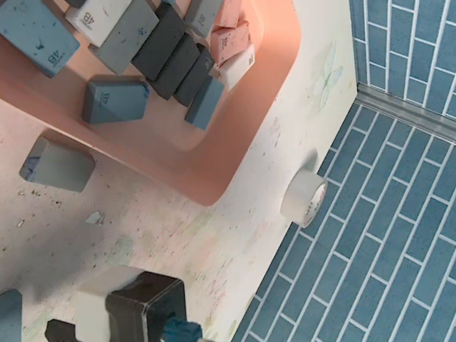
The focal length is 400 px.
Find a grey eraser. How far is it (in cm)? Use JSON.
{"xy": [137, 23], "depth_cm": 25.6}
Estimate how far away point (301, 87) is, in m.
0.58
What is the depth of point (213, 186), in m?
0.39
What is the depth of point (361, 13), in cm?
68.7
